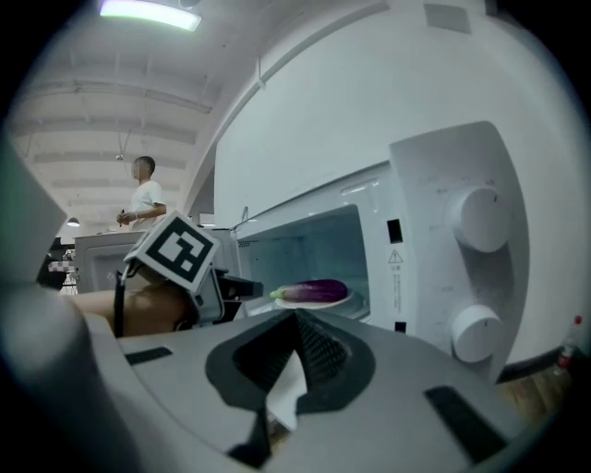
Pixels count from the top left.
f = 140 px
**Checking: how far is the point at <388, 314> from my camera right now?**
114 mm.

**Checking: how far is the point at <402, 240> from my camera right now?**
104 mm.

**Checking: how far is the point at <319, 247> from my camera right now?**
455 mm.

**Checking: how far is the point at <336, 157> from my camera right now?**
488 mm.

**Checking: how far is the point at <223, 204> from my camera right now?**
1210 mm.

